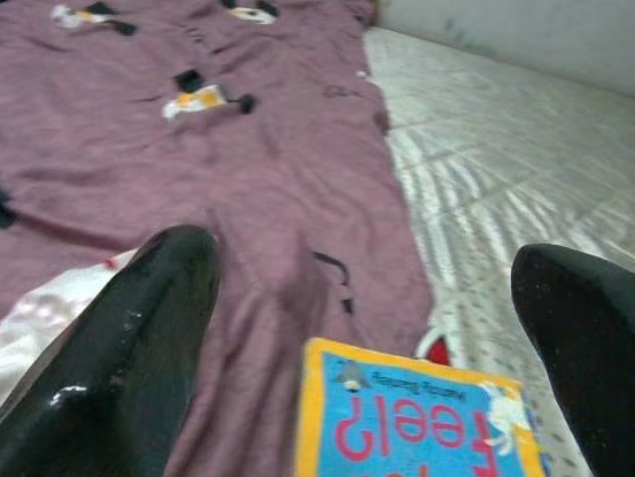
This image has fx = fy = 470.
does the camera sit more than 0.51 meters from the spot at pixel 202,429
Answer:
no
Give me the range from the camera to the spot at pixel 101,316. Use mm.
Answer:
about 66 millimeters
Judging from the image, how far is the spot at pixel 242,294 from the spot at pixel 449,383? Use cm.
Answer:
about 16.2 centimeters
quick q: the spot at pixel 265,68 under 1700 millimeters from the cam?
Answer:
yes
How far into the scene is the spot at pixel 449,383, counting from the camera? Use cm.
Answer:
about 32.5 centimeters
